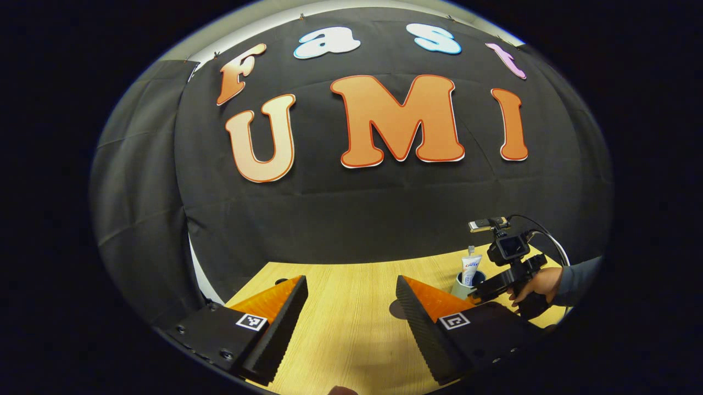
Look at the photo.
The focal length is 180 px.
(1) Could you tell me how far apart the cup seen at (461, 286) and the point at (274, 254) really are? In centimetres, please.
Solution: 68
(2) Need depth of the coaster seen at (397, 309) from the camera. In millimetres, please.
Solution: 393
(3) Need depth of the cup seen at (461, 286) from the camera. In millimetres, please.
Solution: 329
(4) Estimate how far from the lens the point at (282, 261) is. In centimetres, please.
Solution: 66
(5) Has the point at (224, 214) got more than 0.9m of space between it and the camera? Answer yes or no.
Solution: No.
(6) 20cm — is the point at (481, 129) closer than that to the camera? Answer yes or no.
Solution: No.
